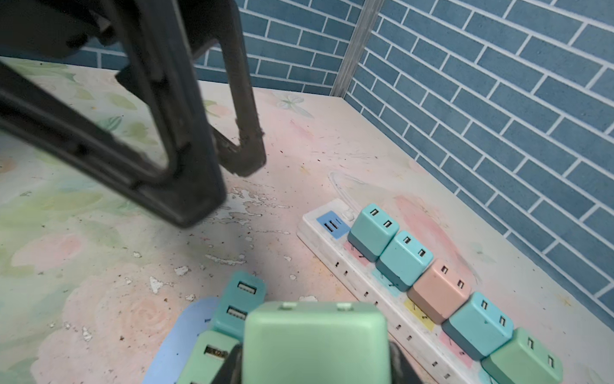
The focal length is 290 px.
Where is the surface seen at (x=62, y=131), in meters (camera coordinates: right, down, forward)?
(-0.056, -0.013, 0.068)

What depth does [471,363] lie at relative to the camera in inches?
10.75

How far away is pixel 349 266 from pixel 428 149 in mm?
497

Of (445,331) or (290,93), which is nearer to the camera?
(445,331)

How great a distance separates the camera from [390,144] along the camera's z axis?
2.339ft

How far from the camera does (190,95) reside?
0.07m

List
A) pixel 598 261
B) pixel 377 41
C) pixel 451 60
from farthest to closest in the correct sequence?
pixel 377 41 → pixel 451 60 → pixel 598 261

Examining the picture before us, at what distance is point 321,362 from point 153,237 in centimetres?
26.6

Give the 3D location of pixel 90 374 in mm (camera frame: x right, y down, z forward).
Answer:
(-144, 114, 196)

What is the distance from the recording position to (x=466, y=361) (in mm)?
274

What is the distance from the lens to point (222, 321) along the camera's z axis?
174 millimetres

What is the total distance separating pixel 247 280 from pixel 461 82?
2.100ft

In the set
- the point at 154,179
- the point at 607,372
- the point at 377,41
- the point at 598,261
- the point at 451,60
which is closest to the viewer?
the point at 154,179

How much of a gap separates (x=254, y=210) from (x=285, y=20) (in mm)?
505

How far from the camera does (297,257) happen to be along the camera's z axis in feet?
1.10

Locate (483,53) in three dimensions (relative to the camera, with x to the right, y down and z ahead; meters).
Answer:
(0.362, -0.267, 0.593)

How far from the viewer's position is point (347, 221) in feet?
1.21

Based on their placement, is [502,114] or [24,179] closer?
[24,179]

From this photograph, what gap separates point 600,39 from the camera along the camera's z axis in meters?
0.46

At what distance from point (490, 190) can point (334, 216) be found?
43.1 centimetres

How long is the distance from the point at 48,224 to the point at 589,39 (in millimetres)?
768

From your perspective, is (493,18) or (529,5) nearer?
(529,5)

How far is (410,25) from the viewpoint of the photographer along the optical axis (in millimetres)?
710
